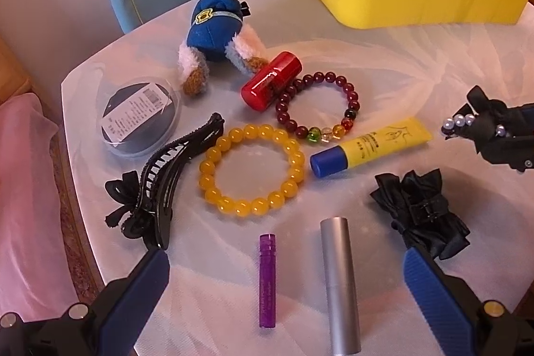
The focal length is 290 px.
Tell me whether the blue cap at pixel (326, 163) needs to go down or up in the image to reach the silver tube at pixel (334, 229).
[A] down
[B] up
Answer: A
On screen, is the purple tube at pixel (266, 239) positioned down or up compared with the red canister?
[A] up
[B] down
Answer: B
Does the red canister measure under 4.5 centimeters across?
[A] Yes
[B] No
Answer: A
